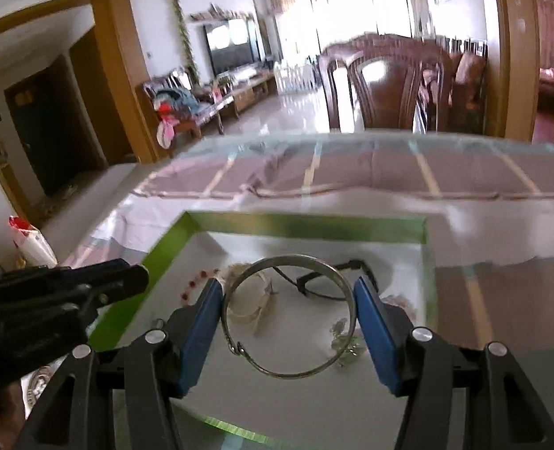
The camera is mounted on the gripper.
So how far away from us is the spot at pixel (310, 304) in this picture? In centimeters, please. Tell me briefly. The spot at pixel (310, 304) lies at roughly 26.5 cm from the camera.
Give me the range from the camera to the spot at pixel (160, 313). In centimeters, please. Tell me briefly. The camera sees the spot at pixel (160, 313) at a depth of 27.5 cm.
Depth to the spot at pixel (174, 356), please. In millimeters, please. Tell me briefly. The spot at pixel (174, 356) has a depth from the camera of 70 mm.
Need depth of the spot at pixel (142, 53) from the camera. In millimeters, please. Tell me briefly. Relative to the camera, the spot at pixel (142, 53) sits at a depth of 2541 mm.
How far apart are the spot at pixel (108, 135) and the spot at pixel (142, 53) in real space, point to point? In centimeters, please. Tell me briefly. The distance from the spot at pixel (108, 135) to the spot at pixel (142, 53) is 129.3 cm.
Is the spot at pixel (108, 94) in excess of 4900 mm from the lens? No
